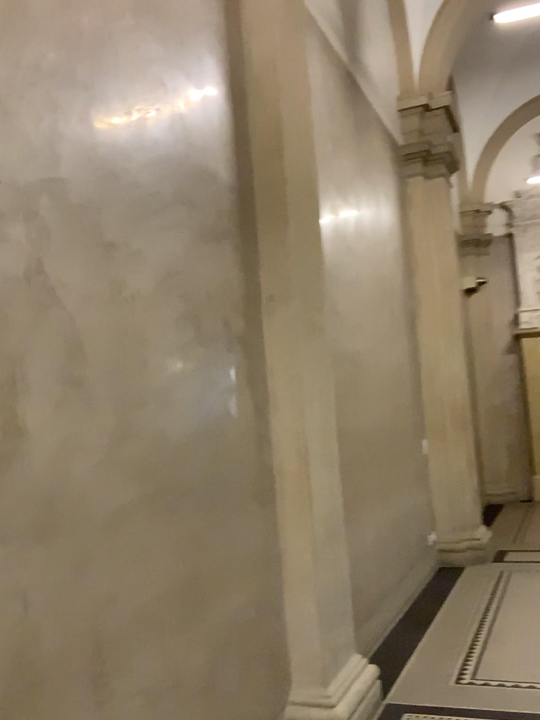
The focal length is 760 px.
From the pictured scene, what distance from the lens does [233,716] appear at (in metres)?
3.02

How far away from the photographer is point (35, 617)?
198cm

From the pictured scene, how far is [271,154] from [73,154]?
158 cm

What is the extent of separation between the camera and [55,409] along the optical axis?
2.15 meters

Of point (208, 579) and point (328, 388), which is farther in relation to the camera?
point (328, 388)

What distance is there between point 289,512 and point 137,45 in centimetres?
216

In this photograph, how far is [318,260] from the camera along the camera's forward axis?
13.2ft

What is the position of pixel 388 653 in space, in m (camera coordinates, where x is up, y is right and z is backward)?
(-1.80, 0.73, -4.64)

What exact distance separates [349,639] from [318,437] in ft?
3.38

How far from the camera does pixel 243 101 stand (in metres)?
3.70

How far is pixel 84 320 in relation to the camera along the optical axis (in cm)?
232

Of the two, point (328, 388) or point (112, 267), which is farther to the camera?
point (328, 388)

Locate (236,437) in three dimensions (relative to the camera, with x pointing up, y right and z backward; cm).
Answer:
(-34, -15, -332)

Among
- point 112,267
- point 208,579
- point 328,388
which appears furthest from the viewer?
point 328,388

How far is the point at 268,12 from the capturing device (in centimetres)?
381

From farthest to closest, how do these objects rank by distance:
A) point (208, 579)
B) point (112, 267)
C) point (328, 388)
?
point (328, 388) > point (208, 579) > point (112, 267)

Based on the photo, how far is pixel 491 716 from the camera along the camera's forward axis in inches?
145

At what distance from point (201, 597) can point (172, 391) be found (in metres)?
0.79

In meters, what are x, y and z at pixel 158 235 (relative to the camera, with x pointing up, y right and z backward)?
(0.46, -0.42, -2.82)

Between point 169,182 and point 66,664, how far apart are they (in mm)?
1762

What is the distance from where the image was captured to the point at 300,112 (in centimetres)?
386

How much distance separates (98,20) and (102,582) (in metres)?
1.84
